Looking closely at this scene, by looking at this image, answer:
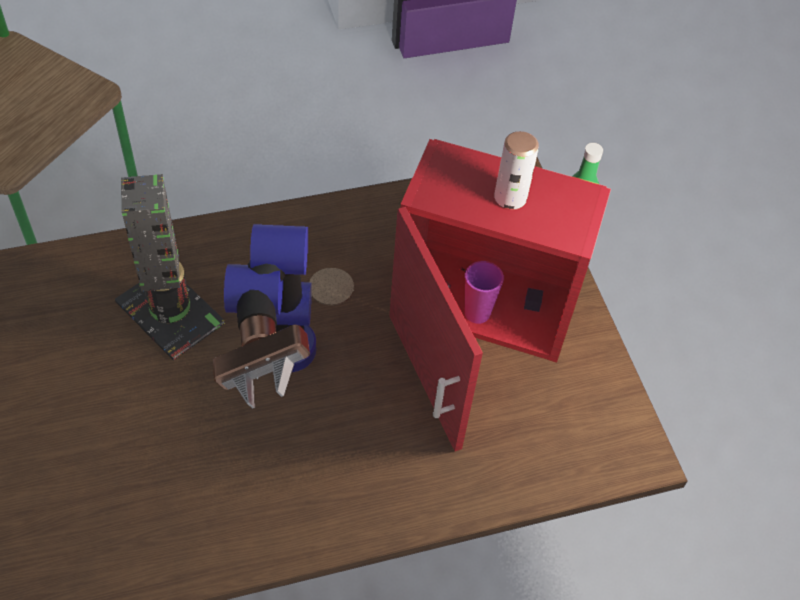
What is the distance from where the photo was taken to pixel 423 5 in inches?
135.01

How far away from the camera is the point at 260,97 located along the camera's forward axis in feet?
11.28

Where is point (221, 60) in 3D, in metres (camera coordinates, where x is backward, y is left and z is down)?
(-3.526, 0.588, -0.790)

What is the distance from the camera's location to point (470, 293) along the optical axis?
1898mm

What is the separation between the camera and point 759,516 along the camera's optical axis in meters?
2.68

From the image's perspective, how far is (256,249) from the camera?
158.5 centimetres

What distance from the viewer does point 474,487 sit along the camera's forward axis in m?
1.80

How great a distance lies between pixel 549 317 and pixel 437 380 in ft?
0.98

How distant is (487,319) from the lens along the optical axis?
197.6cm

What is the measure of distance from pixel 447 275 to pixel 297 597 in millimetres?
940

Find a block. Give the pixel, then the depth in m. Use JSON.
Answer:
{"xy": [533, 299], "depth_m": 1.974}

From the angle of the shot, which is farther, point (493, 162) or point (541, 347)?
point (541, 347)

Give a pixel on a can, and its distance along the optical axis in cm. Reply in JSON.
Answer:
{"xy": [516, 169], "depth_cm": 166.2}

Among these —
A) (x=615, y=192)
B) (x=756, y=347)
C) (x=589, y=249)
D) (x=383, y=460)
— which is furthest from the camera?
(x=615, y=192)

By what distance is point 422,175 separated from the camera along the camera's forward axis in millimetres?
1777

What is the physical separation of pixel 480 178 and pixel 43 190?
1834mm

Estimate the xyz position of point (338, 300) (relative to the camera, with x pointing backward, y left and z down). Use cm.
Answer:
(-200.1, 11.5, 0.1)

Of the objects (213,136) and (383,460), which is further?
(213,136)

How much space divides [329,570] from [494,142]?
6.396 ft
